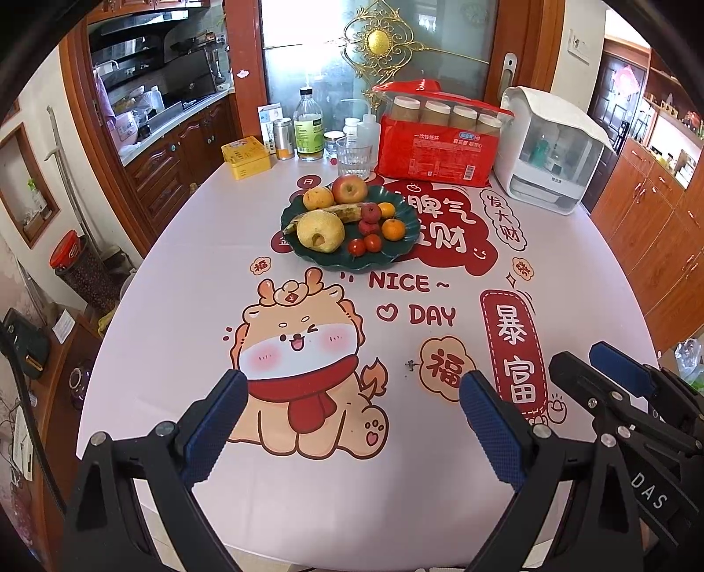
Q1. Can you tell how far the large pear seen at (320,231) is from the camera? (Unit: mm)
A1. 384

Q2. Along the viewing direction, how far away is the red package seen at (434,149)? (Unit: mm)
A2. 503

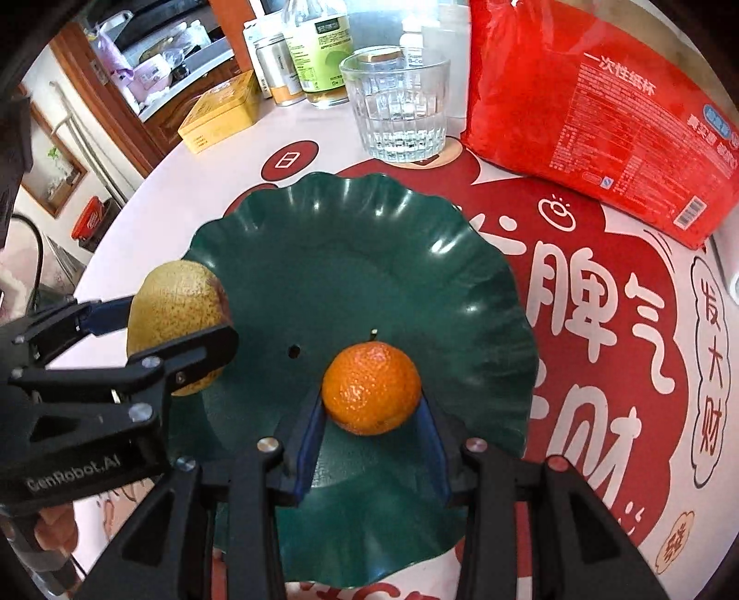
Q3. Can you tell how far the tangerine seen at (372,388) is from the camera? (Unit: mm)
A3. 98

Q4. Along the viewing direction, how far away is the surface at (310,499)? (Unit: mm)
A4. 119

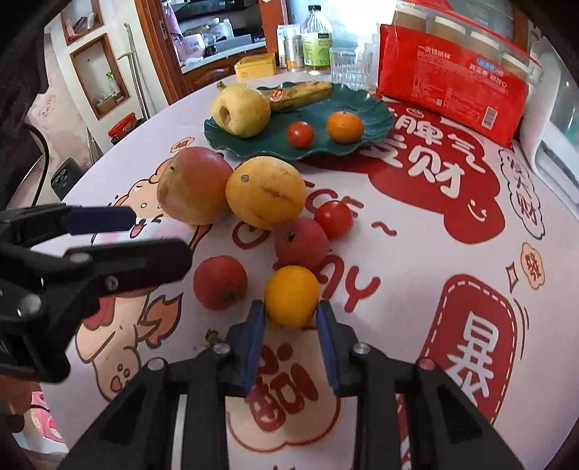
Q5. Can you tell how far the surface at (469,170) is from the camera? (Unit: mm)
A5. 193

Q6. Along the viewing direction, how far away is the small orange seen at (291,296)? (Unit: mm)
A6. 109

